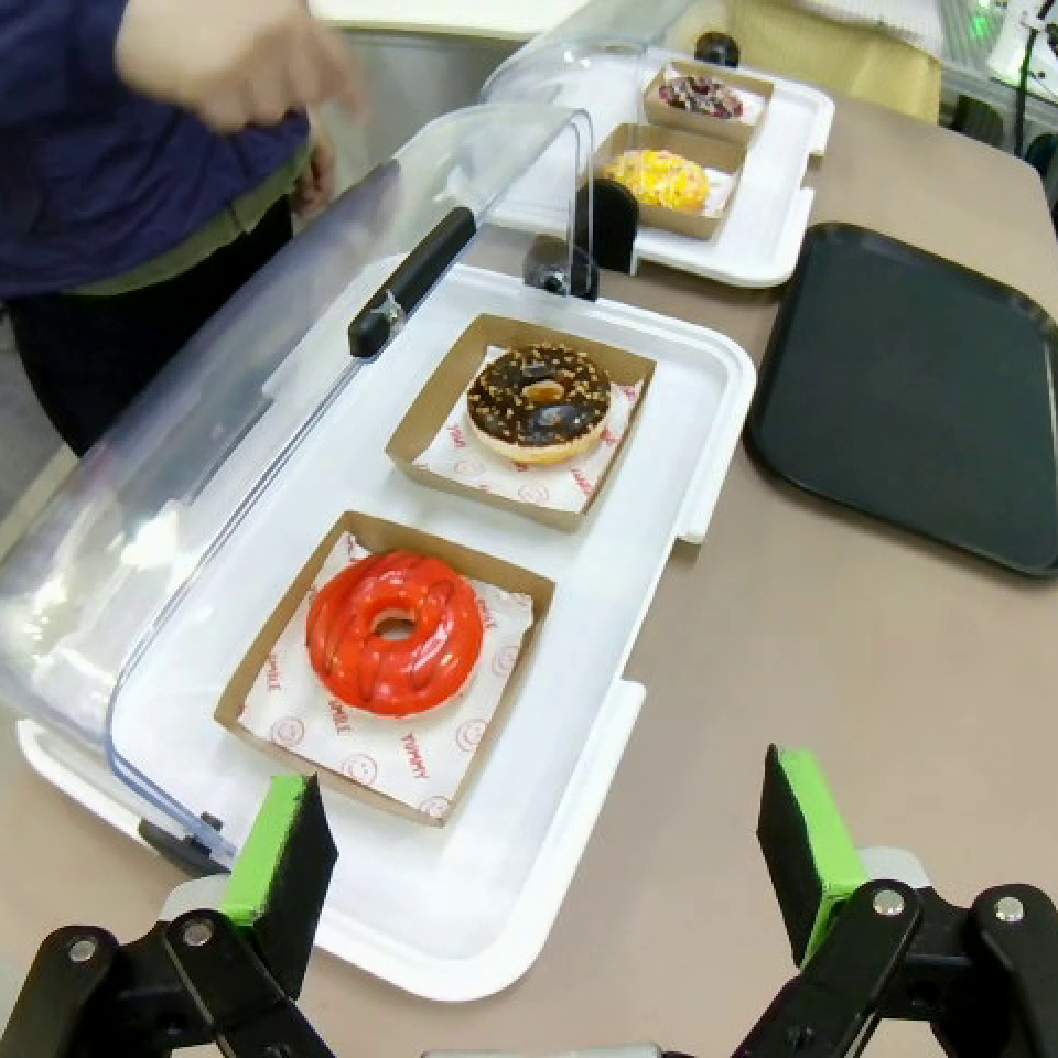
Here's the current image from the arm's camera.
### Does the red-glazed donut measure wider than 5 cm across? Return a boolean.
True

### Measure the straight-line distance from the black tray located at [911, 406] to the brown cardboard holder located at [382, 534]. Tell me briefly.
I get 39.9 cm.

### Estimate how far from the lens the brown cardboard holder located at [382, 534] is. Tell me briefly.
Estimated at 44.9 cm.

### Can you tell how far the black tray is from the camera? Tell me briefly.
53.5 cm.

